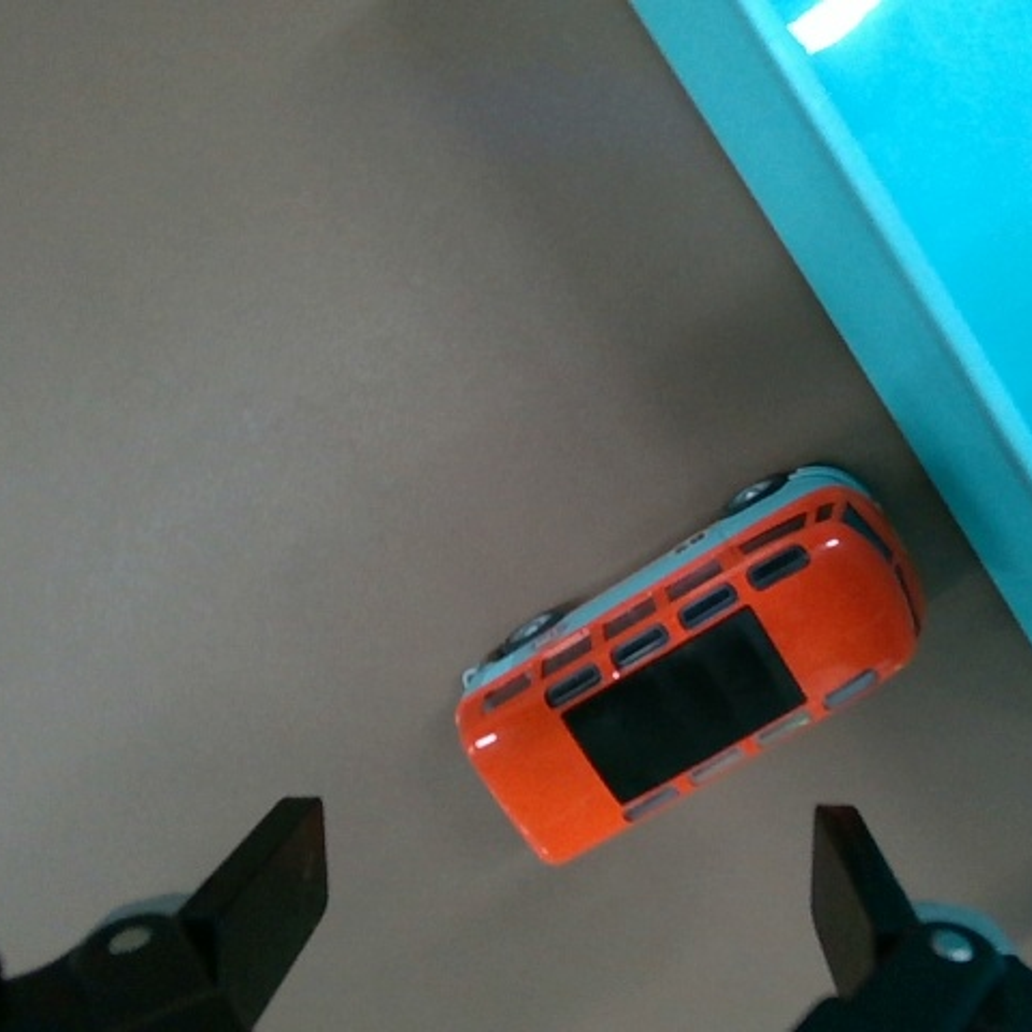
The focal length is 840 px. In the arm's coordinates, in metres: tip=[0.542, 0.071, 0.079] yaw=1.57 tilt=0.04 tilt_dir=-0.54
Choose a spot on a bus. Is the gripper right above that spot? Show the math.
Bus: pixel (691, 693)
Going straight down, the gripper lands at: (585, 758)
Error right in the image ≈ 0.024 m
Error up in the image ≈ 0.016 m
Image right, in the arm's axes = (cos(yaw), sin(yaw)) = (cos(1.57), sin(1.57)) = (0.001, 1.000)
Image up, in the arm's axes = (-sin(yaw), cos(yaw)) = (-1.000, 0.001)
Move = error right × image right + error up × image up = 0.024 × (0.001, 1.000) + 0.016 × (-1.000, 0.001) = (-0.016, 0.024) m
New position = tip + move = (0.542, 0.071) + (-0.016, 0.024) = (0.526, 0.095) m
Length of the move = √((-0.016)² + 0.024²) = 0.029 m
Lined up (within 0.02 m)? 0.029 ≥ 0.02, so no
